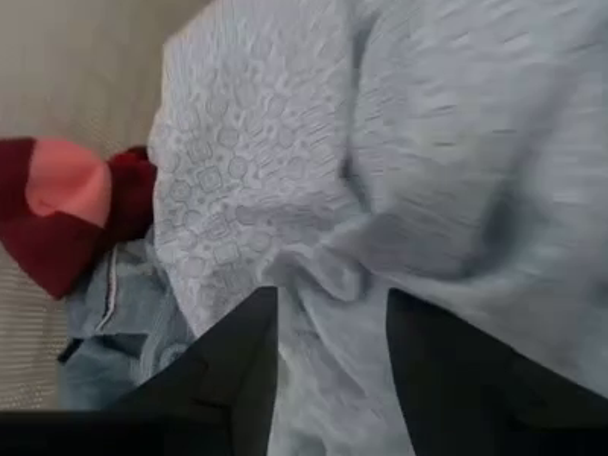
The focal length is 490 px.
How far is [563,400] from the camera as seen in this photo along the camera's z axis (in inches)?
2.40

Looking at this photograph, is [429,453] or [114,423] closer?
[114,423]

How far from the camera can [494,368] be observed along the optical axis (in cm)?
6.9

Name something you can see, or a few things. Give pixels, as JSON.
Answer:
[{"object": "small red garment", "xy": [60, 212]}]

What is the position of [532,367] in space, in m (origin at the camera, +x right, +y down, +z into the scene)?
(0.032, 0.020, 0.070)

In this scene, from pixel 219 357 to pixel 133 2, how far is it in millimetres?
285

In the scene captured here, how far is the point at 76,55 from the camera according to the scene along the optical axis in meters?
0.264

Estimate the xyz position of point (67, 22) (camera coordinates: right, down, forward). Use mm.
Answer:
(-126, -110, 255)

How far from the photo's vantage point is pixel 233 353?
0.073 meters

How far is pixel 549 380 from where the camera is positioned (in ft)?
0.217

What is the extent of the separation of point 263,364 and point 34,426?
49 millimetres

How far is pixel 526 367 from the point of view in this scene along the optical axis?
0.070m

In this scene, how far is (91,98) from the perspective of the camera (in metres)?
0.277

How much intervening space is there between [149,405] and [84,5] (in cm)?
27.1

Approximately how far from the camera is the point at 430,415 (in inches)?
3.23

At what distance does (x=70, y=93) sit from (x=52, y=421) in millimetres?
268
